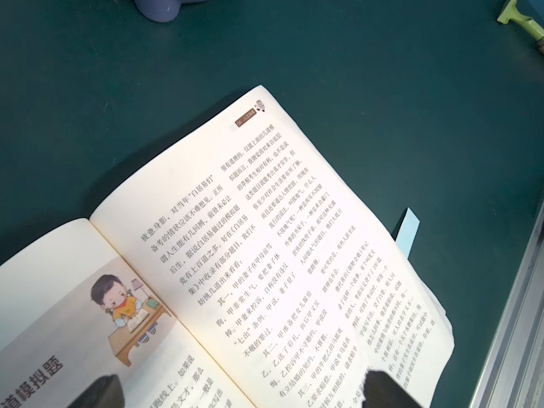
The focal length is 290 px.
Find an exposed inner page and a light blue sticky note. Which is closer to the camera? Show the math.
Exposed inner page: at (282, 273), depth ≈ 19.6 cm
Light blue sticky note: at (410, 223), depth ≈ 26.8 cm
Depths: 19.6 < 26.8
Closer: exposed inner page
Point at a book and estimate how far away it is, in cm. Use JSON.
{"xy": [233, 288], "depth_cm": 18.2}
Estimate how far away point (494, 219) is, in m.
0.312
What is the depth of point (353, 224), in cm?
23.4
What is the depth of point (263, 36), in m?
0.256
